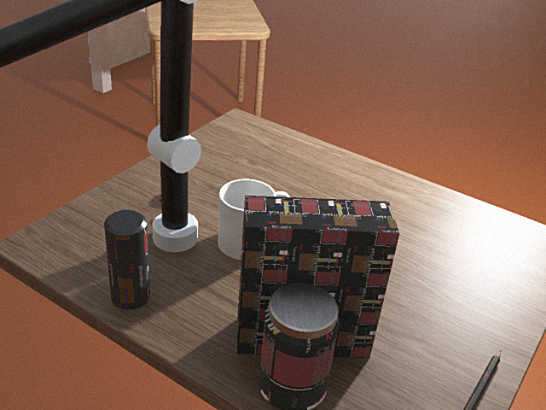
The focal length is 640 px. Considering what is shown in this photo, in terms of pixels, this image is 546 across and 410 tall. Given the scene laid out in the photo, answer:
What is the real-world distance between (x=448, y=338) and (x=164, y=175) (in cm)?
44.8

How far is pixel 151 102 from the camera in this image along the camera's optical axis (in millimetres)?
2797

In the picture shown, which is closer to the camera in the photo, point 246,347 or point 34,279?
point 246,347

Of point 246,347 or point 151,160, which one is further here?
point 151,160

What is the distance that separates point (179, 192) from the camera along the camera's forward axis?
91.7 centimetres

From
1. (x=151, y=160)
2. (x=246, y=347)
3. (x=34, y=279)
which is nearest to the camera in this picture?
(x=246, y=347)

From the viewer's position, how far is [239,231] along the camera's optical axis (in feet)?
3.06

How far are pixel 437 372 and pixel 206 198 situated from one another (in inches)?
18.74

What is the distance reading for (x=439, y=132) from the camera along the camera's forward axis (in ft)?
9.07

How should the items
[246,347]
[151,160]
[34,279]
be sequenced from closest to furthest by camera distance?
1. [246,347]
2. [34,279]
3. [151,160]

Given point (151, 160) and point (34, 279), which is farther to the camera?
point (151, 160)

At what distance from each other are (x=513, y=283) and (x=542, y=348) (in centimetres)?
92.3

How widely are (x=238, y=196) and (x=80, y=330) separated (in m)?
0.90

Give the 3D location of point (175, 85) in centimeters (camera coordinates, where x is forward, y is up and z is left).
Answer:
(82.3, 15.4, 12.6)

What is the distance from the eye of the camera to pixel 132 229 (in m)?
0.79

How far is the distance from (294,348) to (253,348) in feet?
0.45

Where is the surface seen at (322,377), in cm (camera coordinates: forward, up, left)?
(72.1, -19.3, -5.5)

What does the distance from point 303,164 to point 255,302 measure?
0.49 m

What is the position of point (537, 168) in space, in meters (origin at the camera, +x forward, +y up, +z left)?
(2.575, 0.144, -1.049)

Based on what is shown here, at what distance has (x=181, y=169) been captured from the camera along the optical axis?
884mm

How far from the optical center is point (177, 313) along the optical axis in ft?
2.82

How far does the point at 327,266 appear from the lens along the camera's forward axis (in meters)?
0.73

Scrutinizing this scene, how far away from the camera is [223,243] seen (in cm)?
96.5
